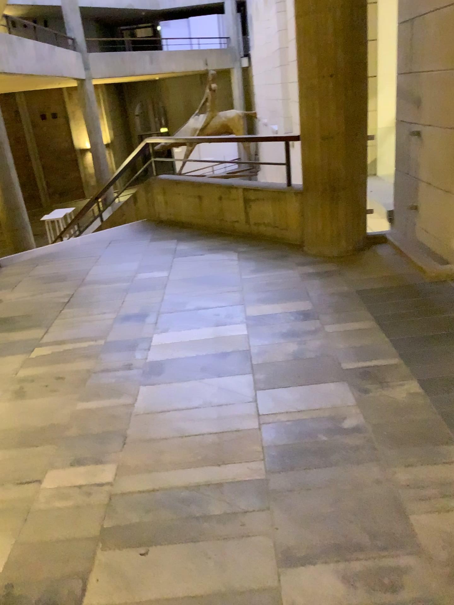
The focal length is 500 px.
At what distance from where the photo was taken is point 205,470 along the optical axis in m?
1.99

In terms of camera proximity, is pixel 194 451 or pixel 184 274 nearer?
pixel 194 451

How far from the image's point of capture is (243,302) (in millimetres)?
3480

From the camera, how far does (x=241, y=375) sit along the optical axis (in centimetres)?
261

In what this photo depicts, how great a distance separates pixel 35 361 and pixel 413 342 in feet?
7.15

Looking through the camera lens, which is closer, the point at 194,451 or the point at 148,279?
the point at 194,451

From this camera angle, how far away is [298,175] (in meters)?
4.42

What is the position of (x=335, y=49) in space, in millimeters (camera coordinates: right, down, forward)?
(786, -1763, 3602)

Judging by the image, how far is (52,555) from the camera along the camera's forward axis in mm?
1688

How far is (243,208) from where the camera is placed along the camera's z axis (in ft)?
16.1

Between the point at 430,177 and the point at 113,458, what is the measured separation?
10.2ft

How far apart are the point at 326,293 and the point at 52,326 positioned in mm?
1913

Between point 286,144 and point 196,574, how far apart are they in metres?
3.59

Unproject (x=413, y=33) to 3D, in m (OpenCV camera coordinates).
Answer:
(1.44, -2.01, 3.85)

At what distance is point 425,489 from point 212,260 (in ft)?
9.71

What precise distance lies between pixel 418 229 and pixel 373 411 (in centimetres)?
236

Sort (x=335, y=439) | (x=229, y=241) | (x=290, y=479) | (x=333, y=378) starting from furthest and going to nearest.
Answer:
(x=229, y=241) → (x=333, y=378) → (x=335, y=439) → (x=290, y=479)

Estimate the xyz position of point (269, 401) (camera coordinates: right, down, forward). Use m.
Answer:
(0.21, 0.50, 2.37)

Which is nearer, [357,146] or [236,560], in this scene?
[236,560]

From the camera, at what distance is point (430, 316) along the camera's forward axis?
295 centimetres

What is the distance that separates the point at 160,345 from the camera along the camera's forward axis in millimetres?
3020

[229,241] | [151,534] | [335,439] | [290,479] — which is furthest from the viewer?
[229,241]

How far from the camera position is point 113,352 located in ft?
9.88
